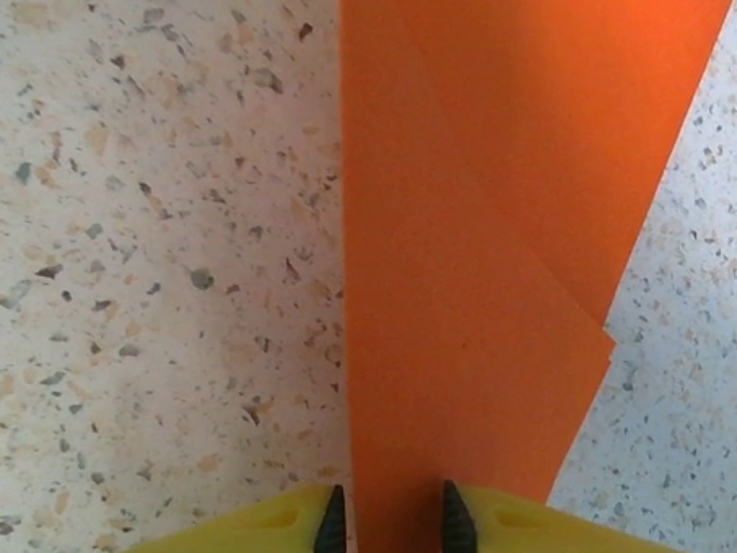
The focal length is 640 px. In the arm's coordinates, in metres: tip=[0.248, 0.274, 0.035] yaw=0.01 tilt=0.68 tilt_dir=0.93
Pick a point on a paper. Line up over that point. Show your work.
Paper: at (498, 178)
Spot straight below the gripper: (363, 497)
Gap right in the image ≈ 0.032 m
Gap up in the image ≈ 0.057 m
Image right, in the arm's axes = (cos(yaw), sin(yaw)) = (cos(0.01), sin(0.01)) = (1.000, 0.010)
Image up, in the arm's axes = (-sin(yaw), cos(yaw)) = (-0.010, 1.000)
Move = gap right * image right + gap up * image up = 0.032 * (1.000, 0.010) + 0.057 * (-0.010, 1.000) = (0.031, 0.057) m
Target = tip + move = (0.248, 0.274) + (0.031, 0.057) = (0.279, 0.331) m
Length of the move = sqrt(0.031^2 + 0.057^2) = 0.065 m
Lined up before the move (within 0.02 m)? 0.065 >= 0.02, so no
